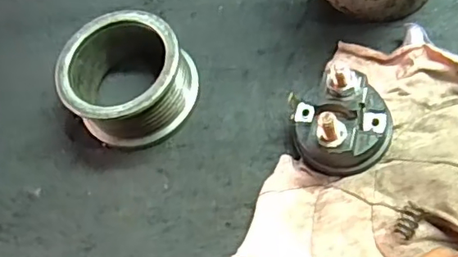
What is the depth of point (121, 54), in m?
0.26
